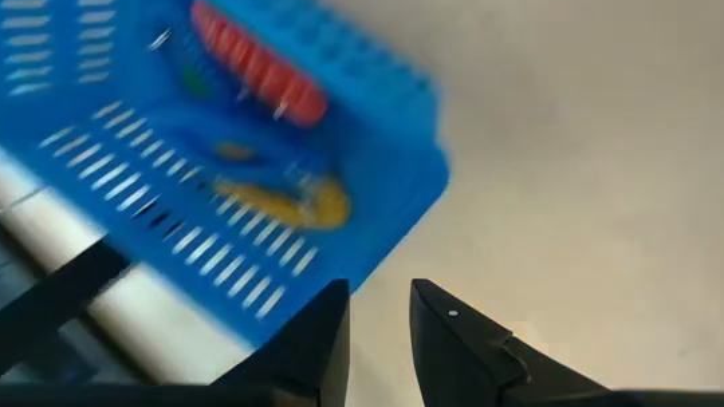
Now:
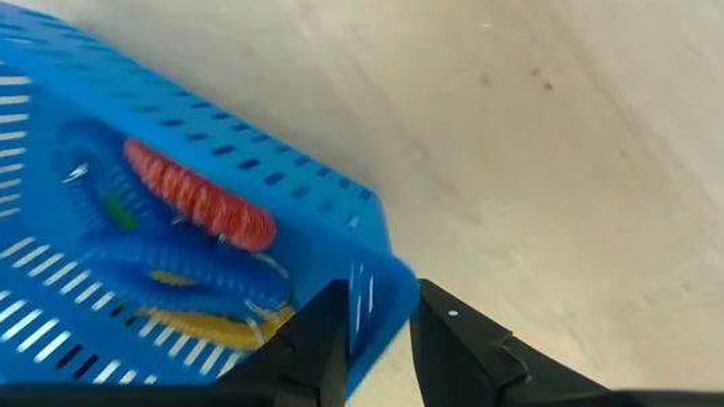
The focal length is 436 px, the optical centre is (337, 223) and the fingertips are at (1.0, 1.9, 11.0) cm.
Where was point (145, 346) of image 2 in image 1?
[210, 210]
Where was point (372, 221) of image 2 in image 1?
[425, 113]
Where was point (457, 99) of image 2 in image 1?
out of view
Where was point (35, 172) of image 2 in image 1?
[124, 36]
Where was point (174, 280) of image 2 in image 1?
[235, 153]
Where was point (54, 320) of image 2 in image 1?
[136, 176]
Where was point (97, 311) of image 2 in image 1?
[171, 175]
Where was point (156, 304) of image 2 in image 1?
[219, 173]
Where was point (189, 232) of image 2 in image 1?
[252, 107]
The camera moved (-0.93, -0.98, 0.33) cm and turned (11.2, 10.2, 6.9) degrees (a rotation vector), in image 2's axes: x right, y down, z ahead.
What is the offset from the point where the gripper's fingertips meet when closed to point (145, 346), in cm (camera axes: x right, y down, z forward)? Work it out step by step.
In image 1: (210, 210)
Lens distortion: small
Corrected for the turn = (210, 210) rotated by (-11.2, -10.2, -6.9) degrees = (122, 320)
Shift in y = 320 - 346 = -26 px
Pixels from centre = 320 - 223 = 97 px
Depth = (focal length * move down - pixels from centre * move ahead) / shift = (436 * (-0.98) - 97 * 0.33) / (-26) = (-427.28 - 32.01) / (-26) = -459.29 / (-26) = 17.7 cm
Right of the camera = (x - centre x) * depth / focal length = (145 - 337) * 17.7 / 436 = -7.8 cm
Down from the camera = (y - centre y) * depth / focal length = (346 - 223) * 17.7 / 436 = 5.0 cm
From the fingertips = (right, down, depth) - fingertips = (-7.8, 5.0, 17.7) - (1.0, 1.9, 11.0) = (-8.8, 3.1, 6.7) cm
Between the fingers? no
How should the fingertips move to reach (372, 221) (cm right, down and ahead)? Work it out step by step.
In image 1: (425, 113)
Lens distortion: small
Corrected for the turn = (425, 113) rotated by (-11.2, -10.2, -6.9) degrees = (337, 197)
Shift in x = 337 - 372 = -35 px
Pixels from centre = 337 - 337 = 0 px
Depth = (focal length * move right - pixels from centre * move ahead) / shift = (436 * (-0.93) - 0 * 0.33) / (-35) = (-405.48 - 0) / (-35) = -405.48 / (-35) = 11.6 cm
Right of the camera = (x - centre x) * depth / focal length = (372 - 337) * 11.6 / 436 = 0.9 cm
Down from the camera = (y - centre y) * depth / focal length = (221 - 223) * 11.6 / 436 = -0.1 cm
From the fingertips = (right, down, depth) - fingertips = (0.9, -0.1, 11.6) - (1.0, 1.9, 11.0) = (-0.1, -2.0, 0.6) cm
Between the fingers? maybe
